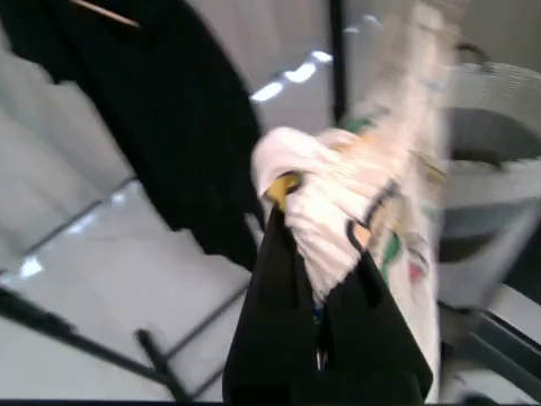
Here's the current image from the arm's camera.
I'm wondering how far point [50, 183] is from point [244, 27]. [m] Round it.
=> 0.9
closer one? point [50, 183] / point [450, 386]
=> point [450, 386]
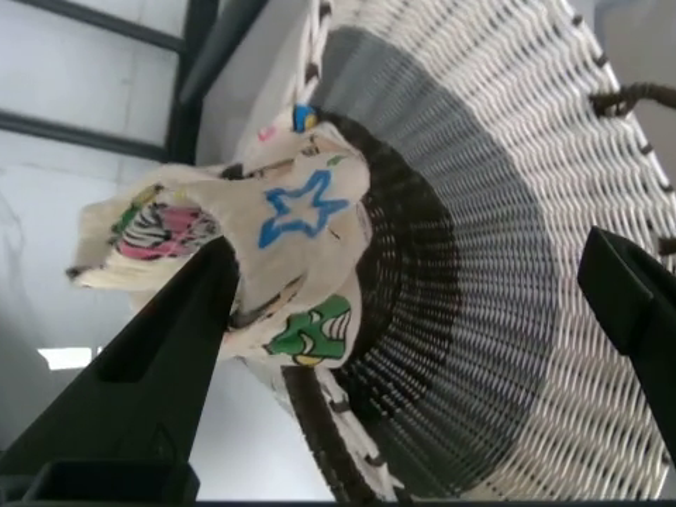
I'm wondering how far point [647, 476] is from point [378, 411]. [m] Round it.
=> 0.3
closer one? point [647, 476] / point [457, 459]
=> point [647, 476]
